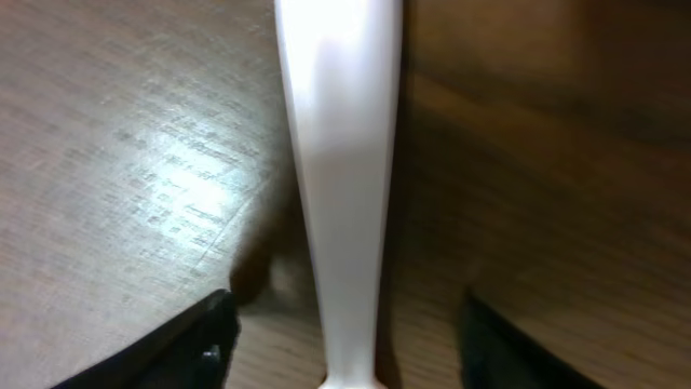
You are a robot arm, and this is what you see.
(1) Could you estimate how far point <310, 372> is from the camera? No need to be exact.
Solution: That's 11 cm.
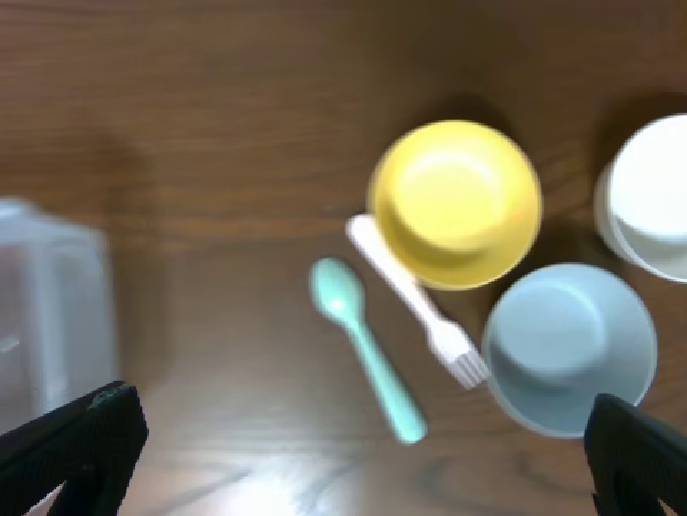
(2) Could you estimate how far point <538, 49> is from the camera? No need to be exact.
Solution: That's 37 cm.
